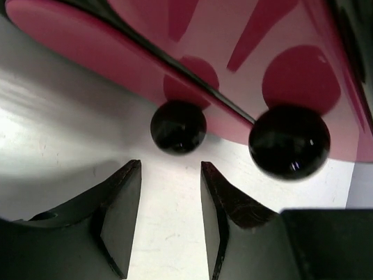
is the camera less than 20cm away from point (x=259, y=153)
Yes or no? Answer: Yes.
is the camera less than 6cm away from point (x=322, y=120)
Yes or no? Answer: No.
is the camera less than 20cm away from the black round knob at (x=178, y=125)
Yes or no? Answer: Yes.
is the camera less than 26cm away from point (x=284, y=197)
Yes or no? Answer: No.
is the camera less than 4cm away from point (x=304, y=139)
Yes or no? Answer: No.
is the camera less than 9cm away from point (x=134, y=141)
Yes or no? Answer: No.
